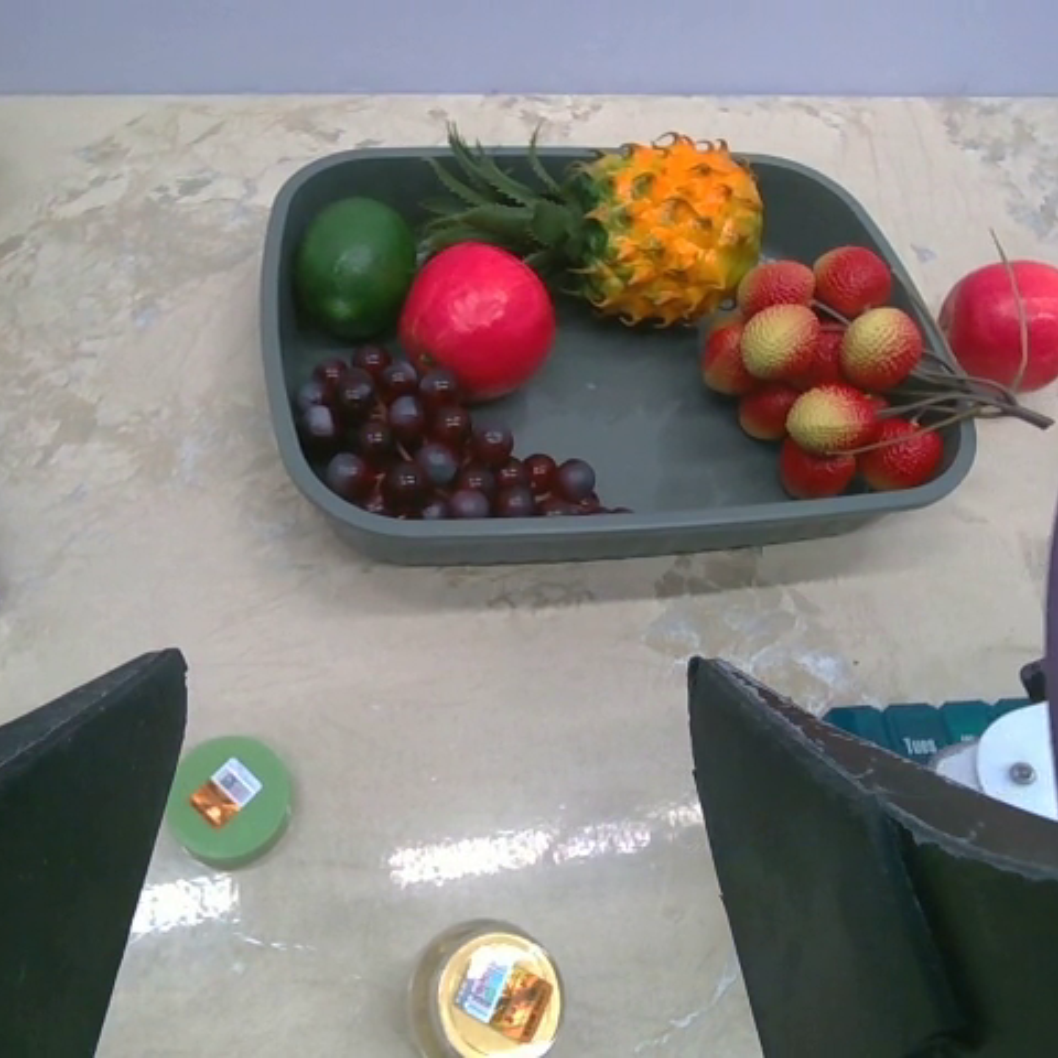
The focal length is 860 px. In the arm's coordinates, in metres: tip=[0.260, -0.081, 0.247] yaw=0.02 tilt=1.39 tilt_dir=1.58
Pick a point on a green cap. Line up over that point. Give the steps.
Green cap: pixel (230, 799)
Going straight down, the gripper lands at: (398, 899)
Offset right in the picture ≈ -0.069 m
Offset up in the picture ≈ 0.033 m
Picture right, in the arm's axes = (cos(yaw), sin(yaw)) = (cos(0.02), sin(0.02)) = (1.000, 0.020)
Picture up, in the arm's axes = (-sin(yaw), cos(yaw)) = (-0.020, 1.000)
Move = offset right * picture right + offset up * picture up = -0.069 * (1.000, 0.020) + 0.033 * (-0.020, 1.000) = (-0.070, 0.032) m
Goal = tip + move = (0.260, -0.081) + (-0.070, 0.032) = (0.190, -0.049) m
Length of the move = sqrt((-0.070)^2 + 0.032^2) = 0.077 m
Lined up before moving (within 0.02 m)? 0.077 >= 0.02, so no
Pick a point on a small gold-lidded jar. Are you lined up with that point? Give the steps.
Small gold-lidded jar: pixel (483, 992)
Going straight down, the gripper lands at: (398, 899)
Offset right in the picture ≈ 0.024 m
Offset up in the picture ≈ -0.039 m
Picture right, in the arm's axes = (cos(yaw), sin(yaw)) = (cos(0.02), sin(0.02)) = (1.000, 0.020)
Picture up, in the arm's axes = (-sin(yaw), cos(yaw)) = (-0.020, 1.000)
Move = offset right * picture right + offset up * picture up = 0.024 * (1.000, 0.020) + (-0.039) * (-0.020, 1.000) = (0.025, -0.039) m
Goal = tip + move = (0.260, -0.081) + (0.025, -0.039) = (0.285, -0.120) m
Length of the move = sqrt(0.025^2 + (-0.039)^2) = 0.046 m
Lined up (within 0.02 m)? 0.046 >= 0.02, so no
